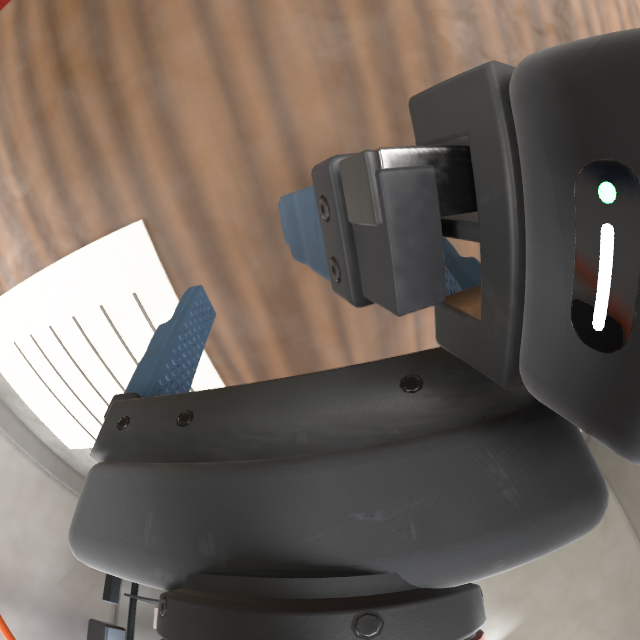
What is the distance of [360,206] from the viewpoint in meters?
0.041

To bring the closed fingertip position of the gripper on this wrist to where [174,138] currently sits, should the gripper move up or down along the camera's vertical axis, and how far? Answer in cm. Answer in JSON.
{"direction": "up", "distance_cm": 11.6}

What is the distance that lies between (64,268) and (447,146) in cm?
33.0

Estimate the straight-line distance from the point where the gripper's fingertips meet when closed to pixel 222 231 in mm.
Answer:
127

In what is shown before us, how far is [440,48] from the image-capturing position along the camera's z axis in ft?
0.550

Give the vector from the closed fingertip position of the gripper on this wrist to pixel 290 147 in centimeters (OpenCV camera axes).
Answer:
(-1.8, -10.7, 5.8)

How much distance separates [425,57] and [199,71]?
0.171 m

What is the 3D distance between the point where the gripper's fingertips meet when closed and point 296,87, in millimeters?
151

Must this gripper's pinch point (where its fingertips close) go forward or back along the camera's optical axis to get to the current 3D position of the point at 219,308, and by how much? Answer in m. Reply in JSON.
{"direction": "forward", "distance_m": 0.129}

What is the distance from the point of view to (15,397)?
1428 millimetres

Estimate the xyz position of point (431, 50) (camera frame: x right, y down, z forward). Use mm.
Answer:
(87, -209, 169)

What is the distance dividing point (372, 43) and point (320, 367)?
0.307 meters

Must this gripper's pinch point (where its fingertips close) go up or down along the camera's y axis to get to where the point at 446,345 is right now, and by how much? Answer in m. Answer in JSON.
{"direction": "down", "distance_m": 0.027}

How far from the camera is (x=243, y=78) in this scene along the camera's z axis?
0.574 ft

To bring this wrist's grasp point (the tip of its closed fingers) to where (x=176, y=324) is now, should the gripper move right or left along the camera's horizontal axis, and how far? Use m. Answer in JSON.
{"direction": "left", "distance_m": 0.058}

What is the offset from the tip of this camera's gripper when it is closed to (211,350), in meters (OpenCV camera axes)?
(-0.106, 0.053, 0.154)

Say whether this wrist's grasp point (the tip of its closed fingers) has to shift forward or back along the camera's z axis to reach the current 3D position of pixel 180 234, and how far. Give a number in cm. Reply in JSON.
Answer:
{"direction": "forward", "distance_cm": 8.5}

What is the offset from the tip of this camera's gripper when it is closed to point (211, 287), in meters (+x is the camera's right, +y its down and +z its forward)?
(-0.092, -0.007, 0.116)

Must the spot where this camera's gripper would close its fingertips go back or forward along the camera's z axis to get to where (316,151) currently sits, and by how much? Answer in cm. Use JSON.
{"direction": "forward", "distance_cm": 6.2}

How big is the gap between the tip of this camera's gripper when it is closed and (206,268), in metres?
0.143
